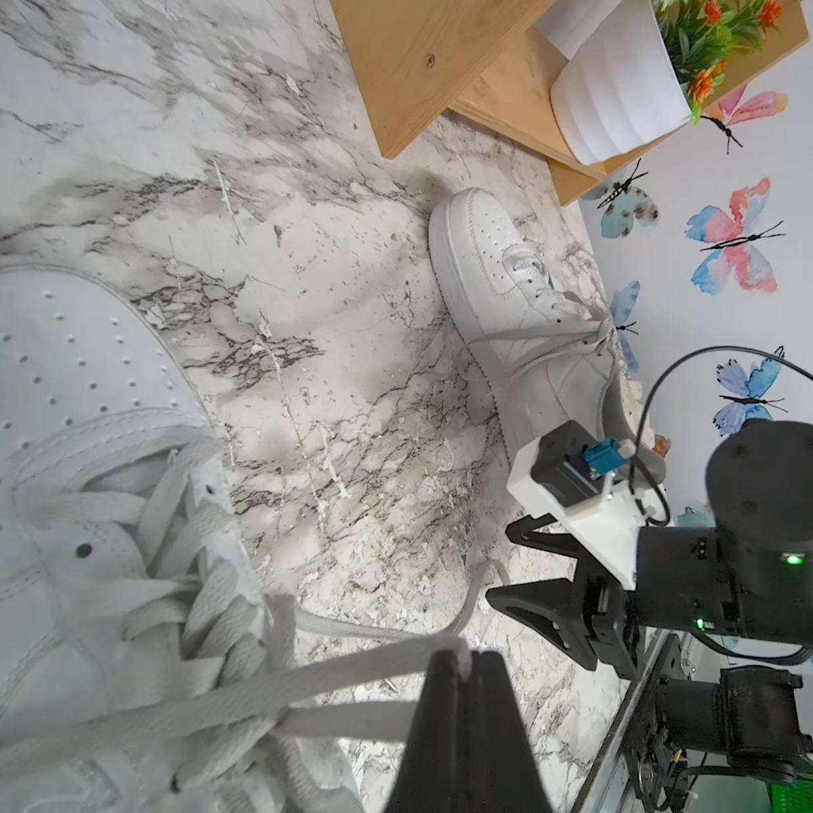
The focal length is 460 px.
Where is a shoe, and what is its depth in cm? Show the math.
Location: (543, 343)
Edge pixels: (469, 348), (581, 301)
Size in the image = sqrt((581 - 469)^2 + (348 - 301)^2) = 121 px
True size: about 10.2 cm
Depth = focal length * true size / size in the image = 460 * 10.2 / 121 = 38.8 cm
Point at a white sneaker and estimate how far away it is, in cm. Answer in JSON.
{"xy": [42, 585], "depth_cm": 12.6}
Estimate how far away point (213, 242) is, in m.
0.252
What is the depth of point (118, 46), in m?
0.237
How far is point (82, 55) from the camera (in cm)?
22.3
